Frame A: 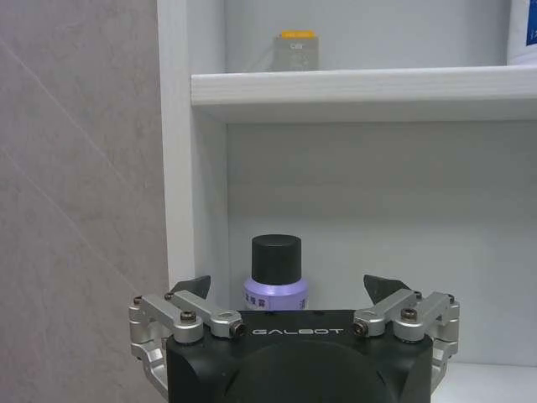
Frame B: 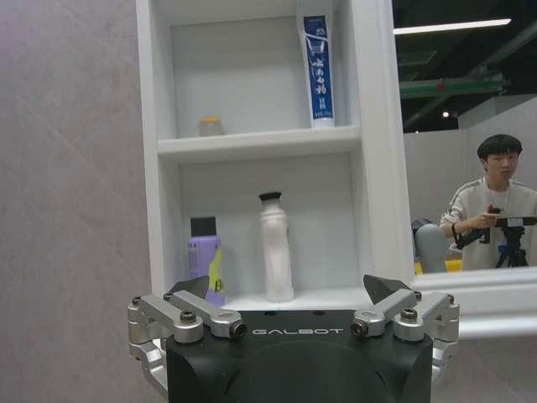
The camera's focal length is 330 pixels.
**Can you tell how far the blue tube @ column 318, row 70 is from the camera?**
about 46.2 cm

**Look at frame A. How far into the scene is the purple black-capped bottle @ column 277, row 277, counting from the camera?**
about 21.5 cm

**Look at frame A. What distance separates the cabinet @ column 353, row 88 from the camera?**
about 17.8 cm

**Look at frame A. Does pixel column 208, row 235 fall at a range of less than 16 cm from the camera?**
nope

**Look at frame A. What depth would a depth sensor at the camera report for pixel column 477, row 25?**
about 24.7 cm

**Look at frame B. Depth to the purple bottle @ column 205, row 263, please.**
about 43.1 cm

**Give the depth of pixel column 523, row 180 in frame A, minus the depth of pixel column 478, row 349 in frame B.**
-21.0 cm

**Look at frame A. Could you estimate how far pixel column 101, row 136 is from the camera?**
about 30.5 cm

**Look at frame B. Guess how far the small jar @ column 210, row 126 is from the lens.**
about 47.1 cm

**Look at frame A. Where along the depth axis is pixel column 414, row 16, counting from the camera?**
about 25.1 cm

